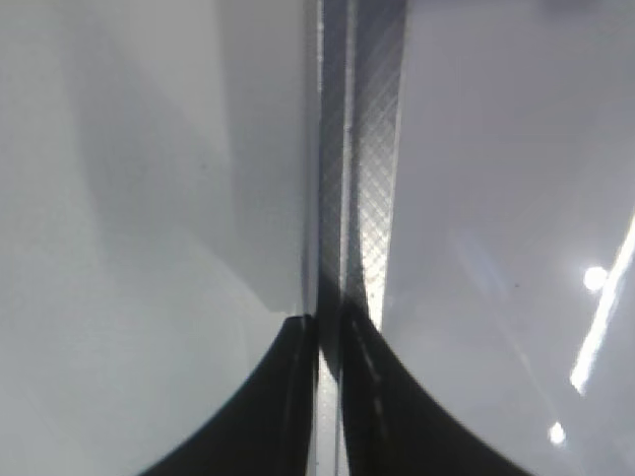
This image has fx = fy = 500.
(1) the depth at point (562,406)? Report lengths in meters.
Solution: The depth is 0.144 m.
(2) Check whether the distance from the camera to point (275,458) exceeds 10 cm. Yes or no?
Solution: no
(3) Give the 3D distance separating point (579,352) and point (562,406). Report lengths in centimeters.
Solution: Close to 2.0 cm.
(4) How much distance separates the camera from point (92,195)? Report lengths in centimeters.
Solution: Depth: 11.3 cm.
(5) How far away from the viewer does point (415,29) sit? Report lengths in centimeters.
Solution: 9.0 cm.
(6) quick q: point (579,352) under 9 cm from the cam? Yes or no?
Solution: no
